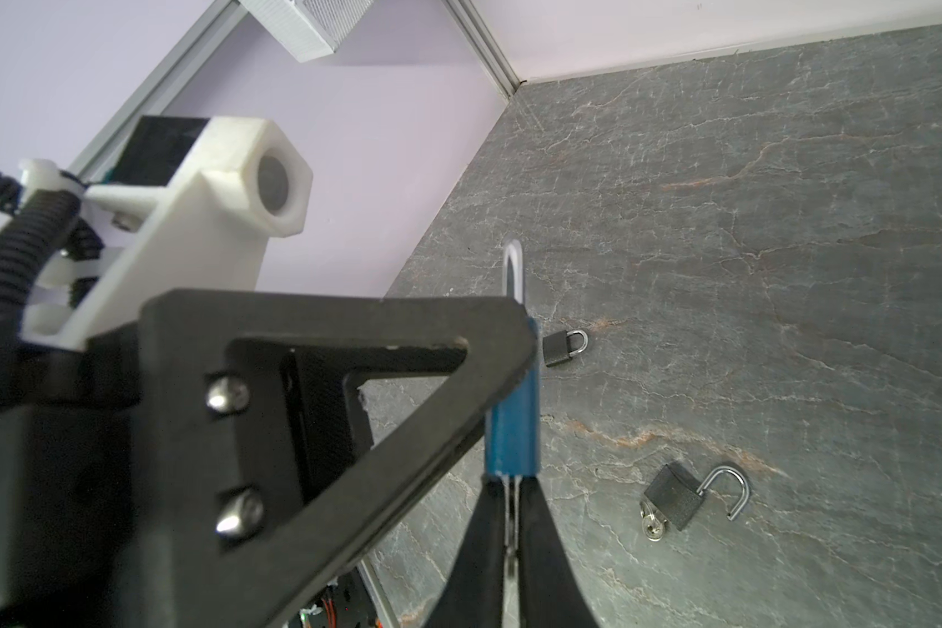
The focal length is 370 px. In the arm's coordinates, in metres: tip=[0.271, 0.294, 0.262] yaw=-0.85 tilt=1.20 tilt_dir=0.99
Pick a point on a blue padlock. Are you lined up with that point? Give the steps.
Blue padlock: pixel (513, 417)
Going straight down, the gripper lands at: (505, 496)
Error right in the picture ~ 0.012 m
Error up in the picture ~ 0.012 m
Picture right, in the arm's axes = (cos(yaw), sin(yaw)) = (cos(-0.85), sin(-0.85)) = (0.660, -0.751)
Picture up, in the arm's axes = (-sin(yaw), cos(yaw)) = (0.751, 0.660)
Move = error right * picture right + error up * picture up = 0.012 * (0.660, -0.751) + 0.012 * (0.751, 0.660) = (0.017, -0.001) m
Target = tip + move = (0.271, 0.294) + (0.017, -0.001) = (0.288, 0.293) m
Distance to move = sqrt(0.017**2 + (-0.001)**2) = 0.017 m
Lined up (within 0.02 m)? 0.017 < 0.02, so yes
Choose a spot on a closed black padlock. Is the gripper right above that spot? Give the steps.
Closed black padlock: pixel (562, 347)
Going straight down, the gripper lands at: (505, 496)
Error right in the picture ~ -0.090 m (as if seen from straight overhead; perspective puts the point's pixel right of the landing spot)
Error up in the picture ~ 0.171 m
Picture right, in the arm's axes = (cos(yaw), sin(yaw)) = (cos(-0.85), sin(-0.85)) = (0.660, -0.751)
Picture up, in the arm's axes = (-sin(yaw), cos(yaw)) = (0.751, 0.660)
Move = error right * picture right + error up * picture up = -0.090 * (0.660, -0.751) + 0.171 * (0.751, 0.660) = (0.069, 0.180) m
Target = tip + move = (0.271, 0.294) + (0.069, 0.180) = (0.340, 0.474) m
Distance to move = sqrt(0.069**2 + 0.180**2) = 0.193 m
Lined up (within 0.02 m)? 0.193 >= 0.02, so no
